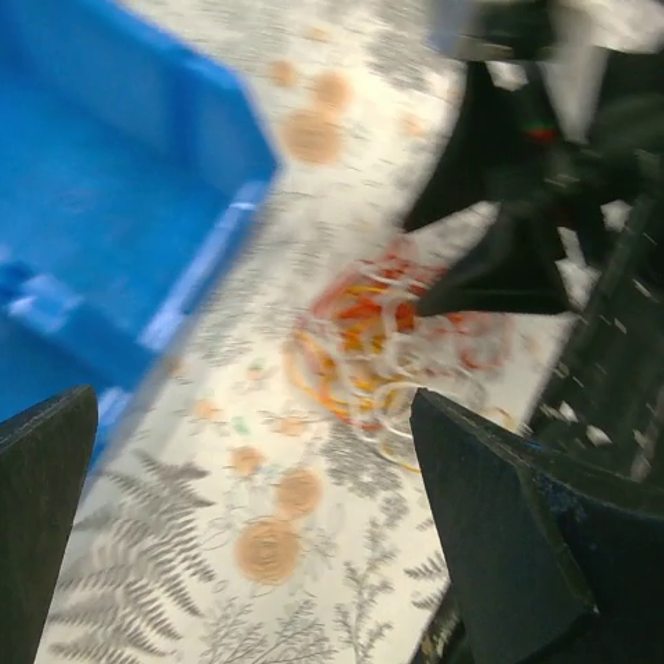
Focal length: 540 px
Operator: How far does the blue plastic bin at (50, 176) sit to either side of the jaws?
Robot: Left 14.3 cm.
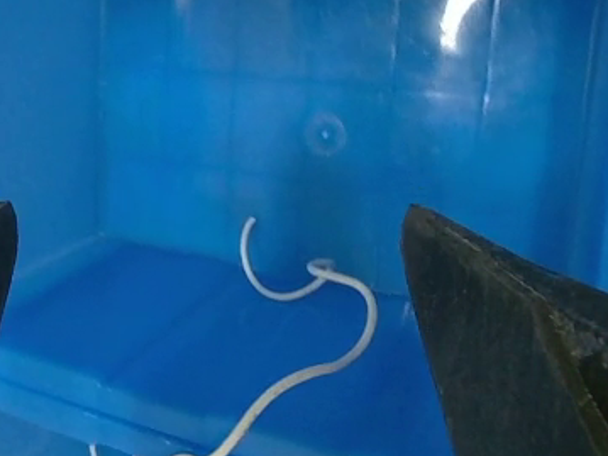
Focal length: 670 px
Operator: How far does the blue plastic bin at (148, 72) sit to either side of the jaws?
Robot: Left 3.0 cm.
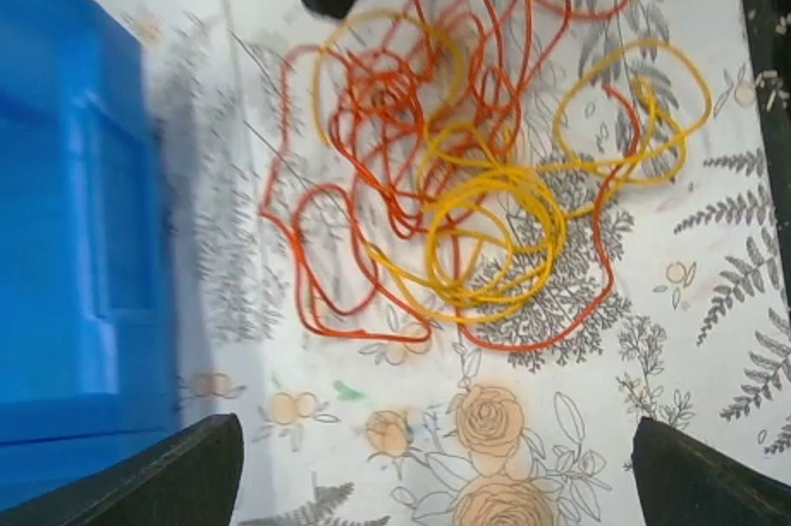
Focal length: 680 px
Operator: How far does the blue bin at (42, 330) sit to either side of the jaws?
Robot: Left 17.0 cm.
